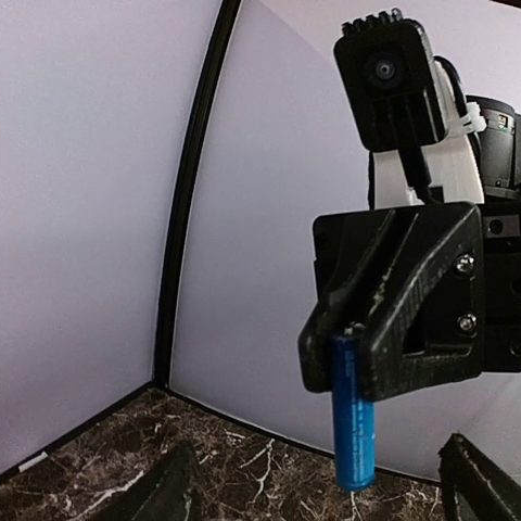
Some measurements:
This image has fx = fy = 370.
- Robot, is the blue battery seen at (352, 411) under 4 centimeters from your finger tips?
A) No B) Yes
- B) Yes
